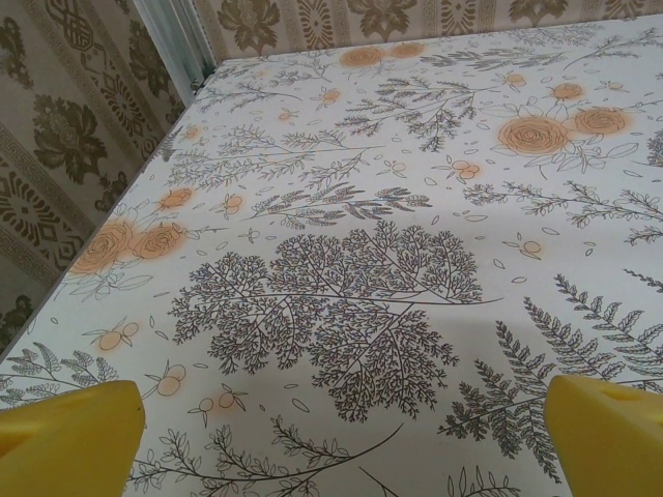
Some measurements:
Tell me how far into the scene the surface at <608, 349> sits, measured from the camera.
About 16 centimeters

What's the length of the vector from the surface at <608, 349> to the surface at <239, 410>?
About 15 centimeters

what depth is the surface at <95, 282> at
About 24 centimeters

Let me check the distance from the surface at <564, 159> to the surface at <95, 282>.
About 28 centimeters

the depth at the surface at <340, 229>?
About 23 centimeters

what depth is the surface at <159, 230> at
About 26 centimeters

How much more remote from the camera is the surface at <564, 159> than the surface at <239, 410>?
About 6 centimeters

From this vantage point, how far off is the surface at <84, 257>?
About 25 centimeters

